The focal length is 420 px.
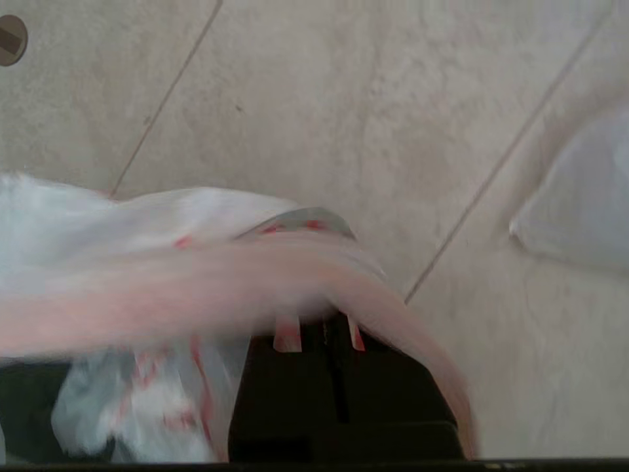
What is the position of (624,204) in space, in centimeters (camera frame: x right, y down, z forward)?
(19.7, -2.0, 28.6)

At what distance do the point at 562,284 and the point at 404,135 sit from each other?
175mm

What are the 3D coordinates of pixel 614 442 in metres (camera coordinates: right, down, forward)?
(0.231, 0.160, 0.347)

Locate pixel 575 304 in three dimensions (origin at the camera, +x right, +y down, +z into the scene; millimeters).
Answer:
(206, 54, 353)

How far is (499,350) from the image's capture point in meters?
0.362

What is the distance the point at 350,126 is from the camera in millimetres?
385

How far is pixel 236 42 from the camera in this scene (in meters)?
0.404

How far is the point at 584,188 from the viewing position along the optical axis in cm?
29.6

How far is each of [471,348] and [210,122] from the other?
1.032 feet

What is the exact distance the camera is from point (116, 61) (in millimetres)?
433

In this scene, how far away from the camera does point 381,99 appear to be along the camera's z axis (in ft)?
1.246

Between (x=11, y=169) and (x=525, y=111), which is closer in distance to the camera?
(x=525, y=111)

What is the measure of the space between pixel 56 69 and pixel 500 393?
0.550 meters

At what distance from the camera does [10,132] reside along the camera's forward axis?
1.508 ft

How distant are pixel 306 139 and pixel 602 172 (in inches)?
8.84

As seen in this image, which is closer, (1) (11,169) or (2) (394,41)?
(2) (394,41)

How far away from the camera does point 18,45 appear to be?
460mm

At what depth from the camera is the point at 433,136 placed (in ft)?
1.221

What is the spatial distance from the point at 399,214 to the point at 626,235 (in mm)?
156
